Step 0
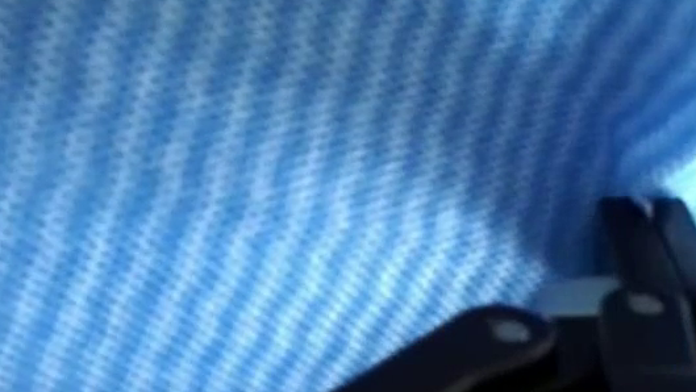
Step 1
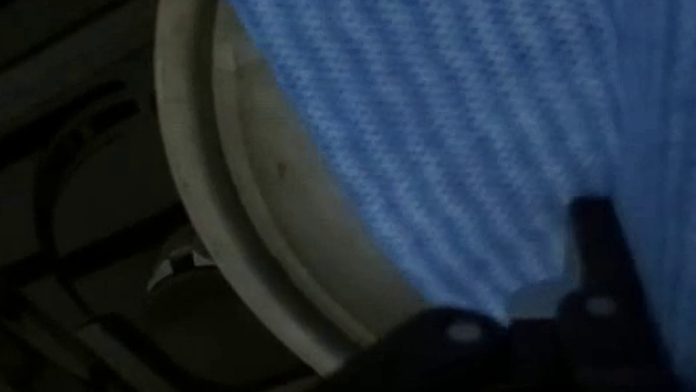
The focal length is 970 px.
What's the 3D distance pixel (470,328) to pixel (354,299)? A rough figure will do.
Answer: approx. 0.09 m
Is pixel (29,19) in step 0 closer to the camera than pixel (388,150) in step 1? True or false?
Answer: true
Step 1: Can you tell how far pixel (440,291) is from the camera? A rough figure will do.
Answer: approx. 0.18 m
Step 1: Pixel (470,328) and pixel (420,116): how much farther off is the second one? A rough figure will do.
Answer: approx. 0.05 m
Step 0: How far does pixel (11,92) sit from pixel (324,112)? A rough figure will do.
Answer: approx. 0.05 m
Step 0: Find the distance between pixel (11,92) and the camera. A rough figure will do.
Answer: approx. 0.15 m
